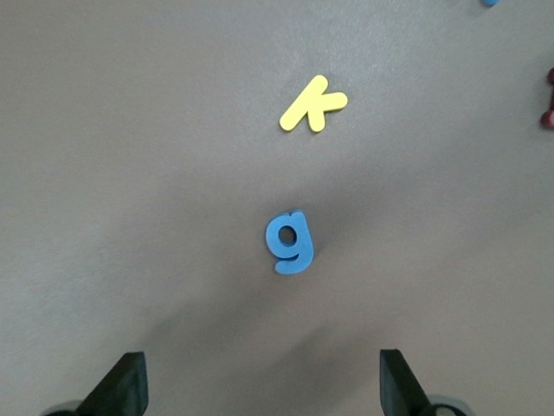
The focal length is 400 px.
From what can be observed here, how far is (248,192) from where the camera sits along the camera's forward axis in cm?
21.9

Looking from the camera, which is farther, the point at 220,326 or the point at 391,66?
the point at 220,326

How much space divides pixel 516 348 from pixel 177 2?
0.273 meters

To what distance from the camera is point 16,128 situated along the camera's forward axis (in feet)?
0.711

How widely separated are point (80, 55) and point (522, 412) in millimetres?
327

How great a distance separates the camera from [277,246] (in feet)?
0.714

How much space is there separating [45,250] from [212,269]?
0.094m

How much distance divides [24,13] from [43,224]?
0.364ft

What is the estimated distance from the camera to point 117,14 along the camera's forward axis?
0.683 ft

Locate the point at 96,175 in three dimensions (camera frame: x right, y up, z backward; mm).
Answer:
(-99, 18, -219)

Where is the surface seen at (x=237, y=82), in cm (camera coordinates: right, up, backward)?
(-2.1, 6.7, -21.2)

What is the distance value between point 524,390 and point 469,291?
2.91 inches

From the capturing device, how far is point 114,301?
9.02 inches

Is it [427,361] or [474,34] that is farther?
[427,361]

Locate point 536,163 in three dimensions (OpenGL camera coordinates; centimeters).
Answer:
(14.4, 2.5, -21.4)

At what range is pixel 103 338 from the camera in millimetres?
232

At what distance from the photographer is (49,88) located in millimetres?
214

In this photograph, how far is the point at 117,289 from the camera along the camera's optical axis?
22.8 cm

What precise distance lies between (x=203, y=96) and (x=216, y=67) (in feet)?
0.056

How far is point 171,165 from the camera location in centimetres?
21.8
